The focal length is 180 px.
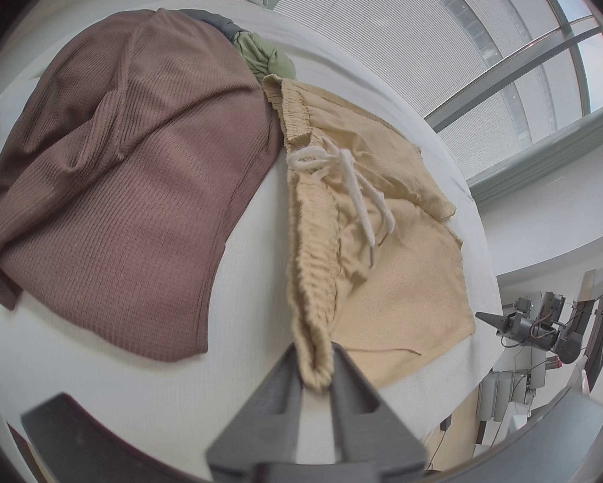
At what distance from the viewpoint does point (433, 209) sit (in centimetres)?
29.9

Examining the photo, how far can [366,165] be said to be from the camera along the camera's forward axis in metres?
0.20

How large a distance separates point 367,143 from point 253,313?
24.0cm

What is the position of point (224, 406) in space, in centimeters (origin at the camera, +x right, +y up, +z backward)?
(-5.2, -10.7, -8.9)

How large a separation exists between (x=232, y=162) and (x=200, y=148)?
0.03m

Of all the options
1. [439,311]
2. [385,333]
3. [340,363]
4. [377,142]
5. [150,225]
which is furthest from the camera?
[377,142]

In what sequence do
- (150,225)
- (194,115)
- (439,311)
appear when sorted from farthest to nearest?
(439,311) → (194,115) → (150,225)

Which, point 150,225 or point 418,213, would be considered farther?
point 418,213

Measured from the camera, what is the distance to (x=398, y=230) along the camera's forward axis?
21.7 cm

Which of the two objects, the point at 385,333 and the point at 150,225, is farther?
the point at 385,333

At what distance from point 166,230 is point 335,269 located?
0.11 m

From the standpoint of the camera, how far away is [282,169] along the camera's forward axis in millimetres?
186

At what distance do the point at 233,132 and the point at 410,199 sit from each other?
244 millimetres

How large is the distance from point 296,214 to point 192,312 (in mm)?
86

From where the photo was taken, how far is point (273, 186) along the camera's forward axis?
0.17 metres

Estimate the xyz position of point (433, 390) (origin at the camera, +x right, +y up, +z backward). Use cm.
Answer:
(19.5, -22.1, -18.2)

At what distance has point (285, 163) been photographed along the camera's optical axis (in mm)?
191

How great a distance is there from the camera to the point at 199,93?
0.12 metres

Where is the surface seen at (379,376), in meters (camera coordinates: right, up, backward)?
(0.072, -0.127, -0.139)

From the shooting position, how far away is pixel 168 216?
10.0 cm

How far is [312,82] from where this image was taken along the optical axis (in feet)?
0.95

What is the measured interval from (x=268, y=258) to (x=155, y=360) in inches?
4.08
